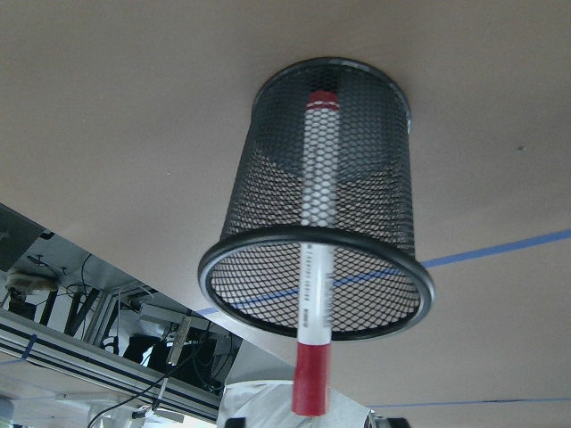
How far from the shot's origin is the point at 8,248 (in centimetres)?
149.8

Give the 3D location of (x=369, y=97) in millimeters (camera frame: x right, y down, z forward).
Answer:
(38, -53, 187)

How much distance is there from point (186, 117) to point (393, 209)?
13.3cm

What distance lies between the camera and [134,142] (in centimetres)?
25.4

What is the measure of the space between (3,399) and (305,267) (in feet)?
5.13

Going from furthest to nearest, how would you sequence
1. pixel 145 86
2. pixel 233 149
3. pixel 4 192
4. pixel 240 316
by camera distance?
pixel 4 192
pixel 233 149
pixel 145 86
pixel 240 316

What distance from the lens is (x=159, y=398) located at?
1.06m

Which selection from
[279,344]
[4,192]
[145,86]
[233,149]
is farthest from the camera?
[279,344]

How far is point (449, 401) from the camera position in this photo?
2.058ft

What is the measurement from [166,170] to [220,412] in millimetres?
972

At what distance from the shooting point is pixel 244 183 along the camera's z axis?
0.574 ft

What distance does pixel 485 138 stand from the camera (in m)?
0.22

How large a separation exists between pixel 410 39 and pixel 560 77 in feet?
0.23

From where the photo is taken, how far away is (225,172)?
0.874 ft

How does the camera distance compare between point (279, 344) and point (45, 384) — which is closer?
point (279, 344)

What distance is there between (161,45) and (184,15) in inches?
0.82

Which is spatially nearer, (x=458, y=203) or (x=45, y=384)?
(x=458, y=203)

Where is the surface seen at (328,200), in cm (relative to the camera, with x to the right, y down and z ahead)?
(1.6, -0.6, 15.2)

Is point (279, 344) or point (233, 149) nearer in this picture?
point (233, 149)

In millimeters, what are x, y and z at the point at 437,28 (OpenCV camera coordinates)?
(65, -80, 176)

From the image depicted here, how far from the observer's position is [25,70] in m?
0.22

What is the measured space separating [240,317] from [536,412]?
0.63 meters

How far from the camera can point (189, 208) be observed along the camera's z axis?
0.991 ft
